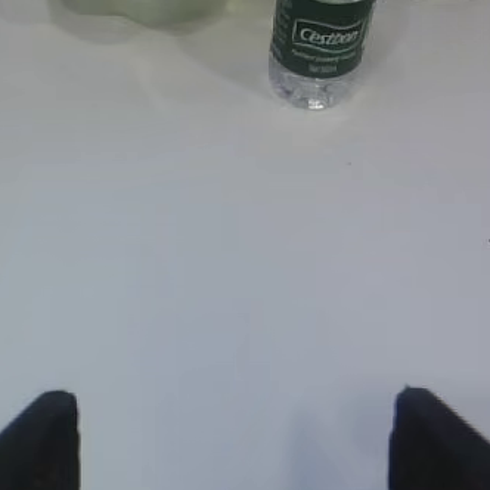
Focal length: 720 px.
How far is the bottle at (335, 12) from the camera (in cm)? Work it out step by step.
Actual size ~ 5.6 cm
Edge pixels: (276, 5), (369, 17)
Apparent size = sqrt((369 - 276)**2 + (17 - 5)**2) = 94 px
Distance from the camera = focal length * actual size / apparent size = 720 * 5.6 / 94 = 42.9 cm
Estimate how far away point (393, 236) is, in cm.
41.8
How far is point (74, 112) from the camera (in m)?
0.468
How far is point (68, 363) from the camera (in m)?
0.363
